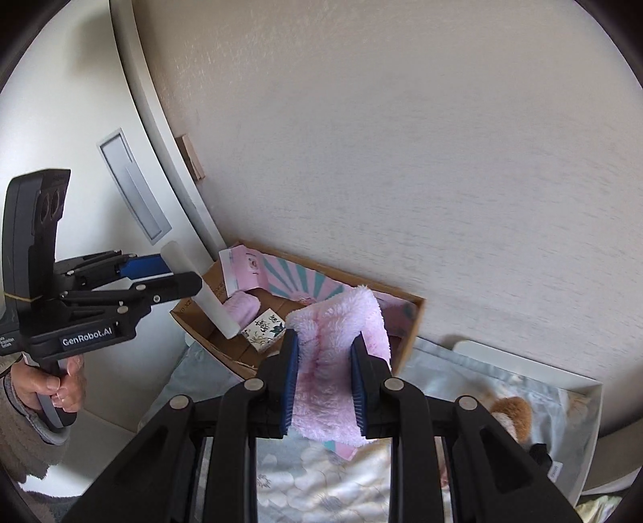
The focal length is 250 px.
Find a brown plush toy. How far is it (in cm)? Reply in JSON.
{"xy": [512, 414], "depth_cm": 17.0}
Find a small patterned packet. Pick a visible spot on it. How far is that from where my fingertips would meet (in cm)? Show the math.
Where the fingertips would meet: at (326, 341), depth ≈ 12.9 cm
Small patterned packet: at (267, 328), depth ≈ 34.4 cm
Forward = object depth - fingertip depth = 34.4 - 12.9 = 21.5 cm
Right of the fingertips ≈ -8.5 cm
Down from the fingertips ≈ 4.3 cm
Straight-line distance = √(forward² + right² + down²) = √(21.5² + (-8.5)² + 4.3²) = 23.5 cm
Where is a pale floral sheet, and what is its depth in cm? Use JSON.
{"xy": [321, 483], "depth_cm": 20.1}
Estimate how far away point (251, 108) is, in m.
0.210
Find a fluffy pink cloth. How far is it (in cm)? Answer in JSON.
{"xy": [337, 354], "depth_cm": 11.4}
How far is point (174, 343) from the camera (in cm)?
41.0
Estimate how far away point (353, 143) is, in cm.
18.8
